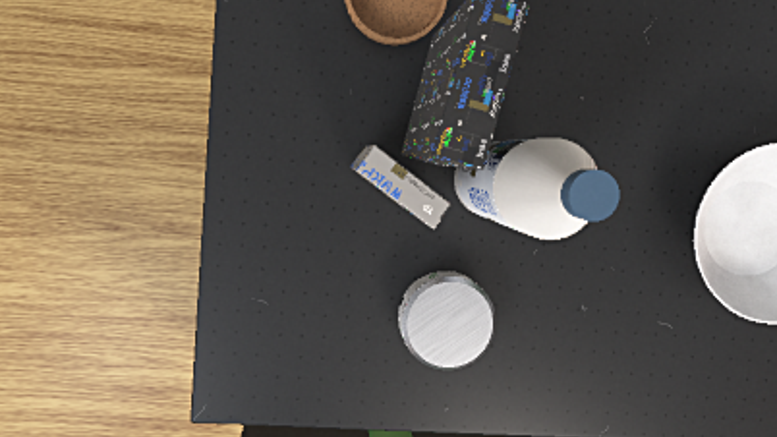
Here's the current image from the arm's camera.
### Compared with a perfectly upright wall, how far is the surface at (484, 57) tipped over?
90°

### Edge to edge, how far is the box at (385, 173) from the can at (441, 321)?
5.6 centimeters

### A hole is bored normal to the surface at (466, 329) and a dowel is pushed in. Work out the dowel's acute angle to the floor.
90°

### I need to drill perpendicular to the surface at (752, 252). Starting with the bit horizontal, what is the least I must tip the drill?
90°

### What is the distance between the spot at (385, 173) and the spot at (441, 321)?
16.2 centimeters

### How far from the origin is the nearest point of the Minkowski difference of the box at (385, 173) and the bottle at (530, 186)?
2.6 centimeters

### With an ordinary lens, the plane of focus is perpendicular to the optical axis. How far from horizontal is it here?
8°

